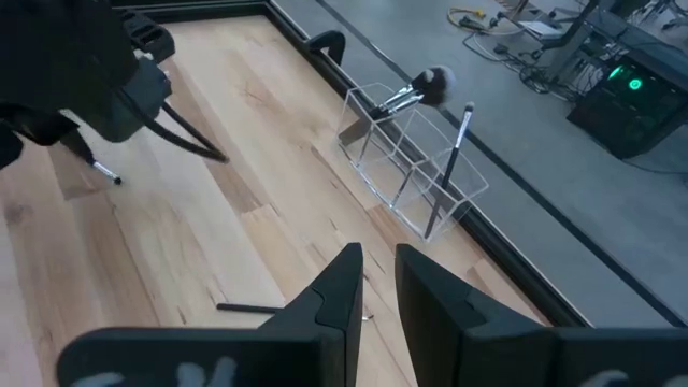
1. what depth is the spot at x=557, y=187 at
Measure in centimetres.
The camera is 187.4 centimetres from the spot at x=557, y=187.
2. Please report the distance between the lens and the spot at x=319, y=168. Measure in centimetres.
Depth: 42.4 centimetres.
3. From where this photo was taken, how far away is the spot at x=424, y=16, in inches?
Approximately 112.7 inches.
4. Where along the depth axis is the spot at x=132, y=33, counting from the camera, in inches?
11.2 inches or so.
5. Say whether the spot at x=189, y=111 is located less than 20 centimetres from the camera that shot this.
no
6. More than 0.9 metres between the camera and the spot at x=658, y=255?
yes
